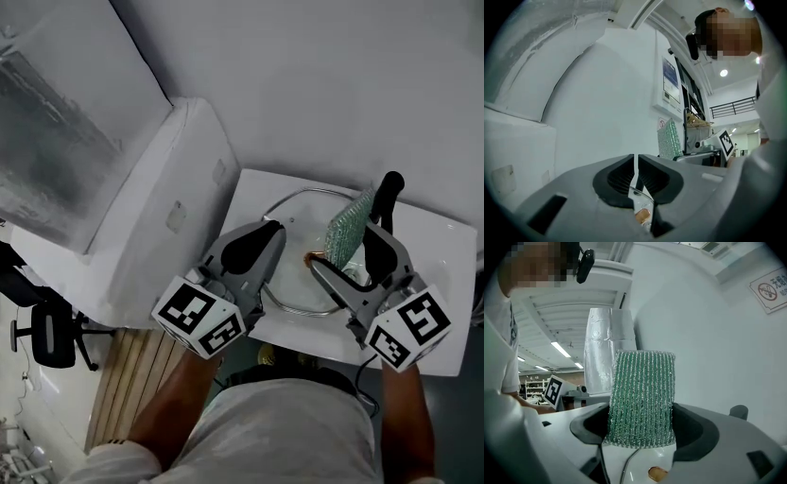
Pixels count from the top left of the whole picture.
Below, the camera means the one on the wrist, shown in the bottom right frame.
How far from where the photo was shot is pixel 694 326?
24.5 cm

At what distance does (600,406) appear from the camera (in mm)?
84

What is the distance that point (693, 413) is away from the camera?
56mm

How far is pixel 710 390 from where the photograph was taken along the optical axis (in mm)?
190

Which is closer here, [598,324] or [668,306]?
[668,306]

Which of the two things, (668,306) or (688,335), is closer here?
(688,335)

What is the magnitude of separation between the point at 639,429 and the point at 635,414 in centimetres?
1.9

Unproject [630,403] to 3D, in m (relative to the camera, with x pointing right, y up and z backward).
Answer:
(-0.008, -0.052, -0.094)

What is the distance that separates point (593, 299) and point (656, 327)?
5.224 feet

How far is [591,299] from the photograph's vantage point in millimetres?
1170

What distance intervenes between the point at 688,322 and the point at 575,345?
326.1 cm

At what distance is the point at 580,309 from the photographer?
1.310 metres

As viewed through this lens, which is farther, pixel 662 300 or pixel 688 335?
pixel 662 300

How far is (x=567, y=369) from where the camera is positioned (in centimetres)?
405.5

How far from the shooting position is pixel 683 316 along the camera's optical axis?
0.281 meters

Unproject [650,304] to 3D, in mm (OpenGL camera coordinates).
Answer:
(106, 439, -494)

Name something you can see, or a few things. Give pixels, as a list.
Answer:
- lid (628, 465)

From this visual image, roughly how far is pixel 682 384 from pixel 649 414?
29.0 centimetres
